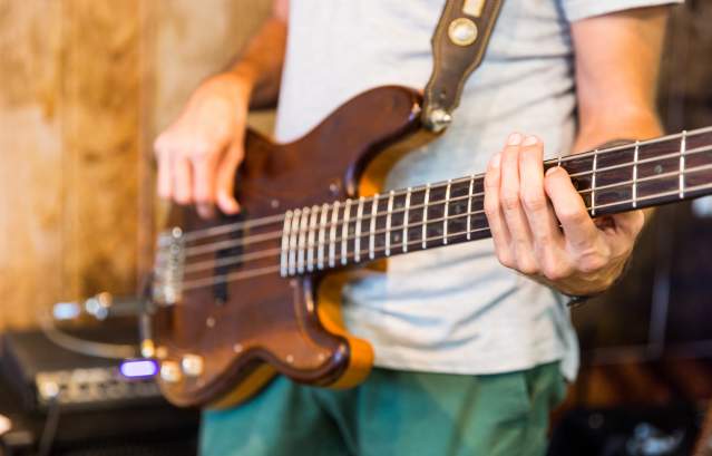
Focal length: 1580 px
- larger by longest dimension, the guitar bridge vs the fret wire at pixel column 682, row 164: guitar bridge
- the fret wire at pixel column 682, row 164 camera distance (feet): 3.6
